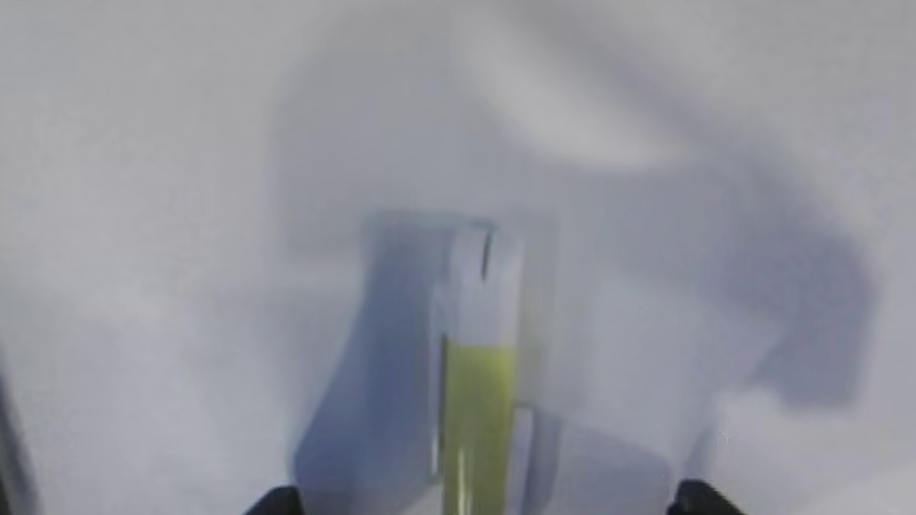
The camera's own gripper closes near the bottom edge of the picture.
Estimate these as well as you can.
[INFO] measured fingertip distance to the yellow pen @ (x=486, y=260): 4.3 centimeters
